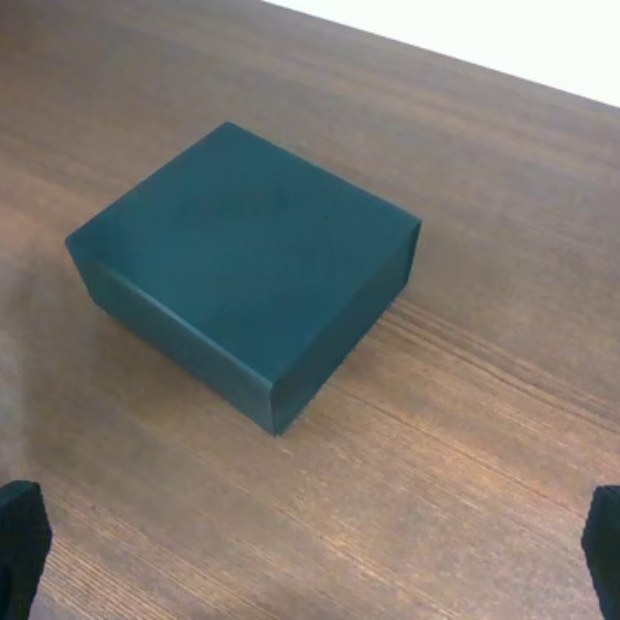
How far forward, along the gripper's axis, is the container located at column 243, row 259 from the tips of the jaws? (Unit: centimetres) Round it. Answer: 32
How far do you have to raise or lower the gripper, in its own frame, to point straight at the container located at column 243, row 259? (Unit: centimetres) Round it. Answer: down: 7
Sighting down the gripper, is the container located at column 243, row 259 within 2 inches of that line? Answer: Nope.
